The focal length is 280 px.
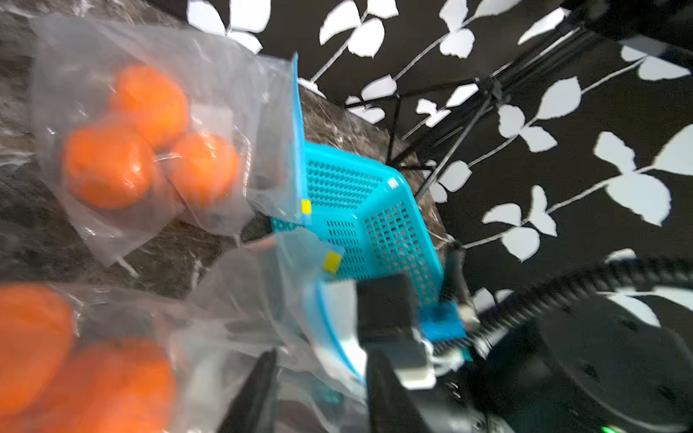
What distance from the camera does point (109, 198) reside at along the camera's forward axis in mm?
218

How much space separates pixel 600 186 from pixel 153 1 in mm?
934

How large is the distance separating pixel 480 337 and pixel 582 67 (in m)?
0.876

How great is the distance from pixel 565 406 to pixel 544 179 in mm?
763

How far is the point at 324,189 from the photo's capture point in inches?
16.76

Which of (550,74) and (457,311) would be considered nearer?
(457,311)

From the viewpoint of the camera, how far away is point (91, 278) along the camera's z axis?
22.0cm

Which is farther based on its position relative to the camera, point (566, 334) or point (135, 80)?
point (135, 80)

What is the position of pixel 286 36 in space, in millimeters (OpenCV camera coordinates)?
(-118, -328, 524)

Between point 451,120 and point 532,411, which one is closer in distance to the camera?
point 532,411

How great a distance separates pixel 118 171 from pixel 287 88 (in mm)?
212

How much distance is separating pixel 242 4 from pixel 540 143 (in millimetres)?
763

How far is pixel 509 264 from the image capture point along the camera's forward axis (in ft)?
2.601

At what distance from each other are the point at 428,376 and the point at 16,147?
347mm

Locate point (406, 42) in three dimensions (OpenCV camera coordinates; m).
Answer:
(0.126, -0.354, 0.611)

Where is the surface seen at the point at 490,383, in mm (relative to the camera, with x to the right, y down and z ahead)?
(79, 87, 173)

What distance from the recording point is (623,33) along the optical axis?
1.526 feet

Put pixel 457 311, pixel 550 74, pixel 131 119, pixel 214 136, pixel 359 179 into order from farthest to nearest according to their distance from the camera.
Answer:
pixel 550 74 > pixel 359 179 > pixel 214 136 > pixel 131 119 > pixel 457 311

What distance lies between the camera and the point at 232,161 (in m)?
0.286

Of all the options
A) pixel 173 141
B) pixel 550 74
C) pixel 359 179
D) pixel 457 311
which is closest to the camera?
pixel 457 311

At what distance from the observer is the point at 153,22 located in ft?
1.181

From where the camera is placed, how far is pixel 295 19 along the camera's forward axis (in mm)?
502

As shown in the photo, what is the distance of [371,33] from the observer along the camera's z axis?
1.869 ft
